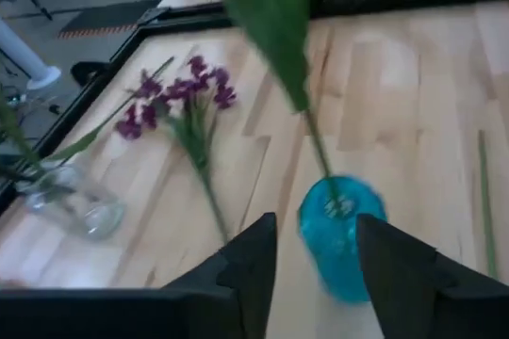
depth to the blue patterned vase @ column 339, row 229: 0.166 metres
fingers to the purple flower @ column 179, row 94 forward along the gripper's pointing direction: 0.357 metres
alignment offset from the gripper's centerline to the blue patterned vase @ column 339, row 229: right 0.017 metres; down 0.031 metres
